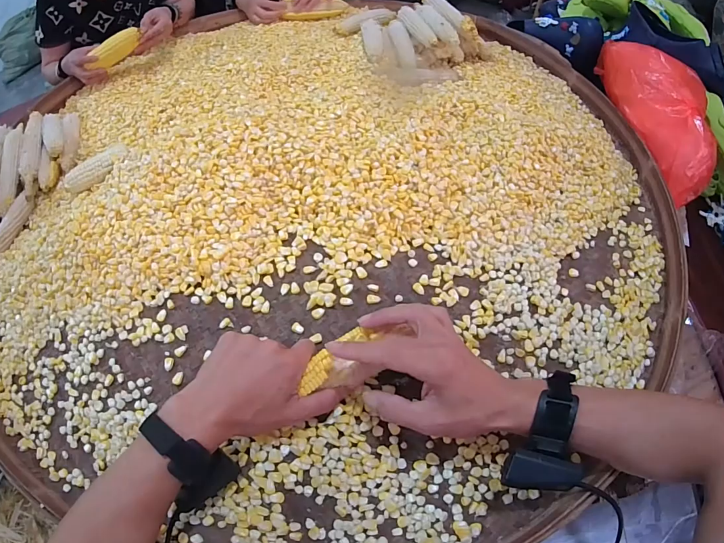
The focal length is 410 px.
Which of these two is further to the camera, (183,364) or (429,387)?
(183,364)

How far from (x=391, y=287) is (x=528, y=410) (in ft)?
0.695

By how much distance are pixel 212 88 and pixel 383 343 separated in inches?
21.31

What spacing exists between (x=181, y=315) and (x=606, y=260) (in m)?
0.546

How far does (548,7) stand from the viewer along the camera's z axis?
0.825m

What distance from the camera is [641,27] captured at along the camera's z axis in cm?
52.4

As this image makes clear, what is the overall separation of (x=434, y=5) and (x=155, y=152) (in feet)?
2.081

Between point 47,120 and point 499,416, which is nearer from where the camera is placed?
point 499,416

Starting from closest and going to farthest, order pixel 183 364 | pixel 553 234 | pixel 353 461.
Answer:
1. pixel 353 461
2. pixel 183 364
3. pixel 553 234

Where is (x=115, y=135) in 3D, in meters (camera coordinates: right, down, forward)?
(-0.428, -0.242, 0.585)

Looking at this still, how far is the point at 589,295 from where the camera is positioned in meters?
0.452

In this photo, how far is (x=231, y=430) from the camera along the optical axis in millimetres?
317

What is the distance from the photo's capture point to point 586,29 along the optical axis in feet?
2.036

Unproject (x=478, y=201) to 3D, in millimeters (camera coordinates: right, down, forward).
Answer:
(156, -93, 518)

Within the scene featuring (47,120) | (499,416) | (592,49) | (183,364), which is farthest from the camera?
(592,49)

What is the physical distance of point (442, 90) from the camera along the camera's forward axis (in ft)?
2.121

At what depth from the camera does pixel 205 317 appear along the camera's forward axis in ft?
1.418

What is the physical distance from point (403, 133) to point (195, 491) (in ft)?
1.664

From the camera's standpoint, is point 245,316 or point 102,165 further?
point 102,165

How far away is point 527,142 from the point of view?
1.775ft

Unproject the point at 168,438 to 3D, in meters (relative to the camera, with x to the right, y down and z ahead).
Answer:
(-0.152, 0.135, 0.277)

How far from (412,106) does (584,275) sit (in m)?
0.357

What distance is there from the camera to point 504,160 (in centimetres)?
53.6
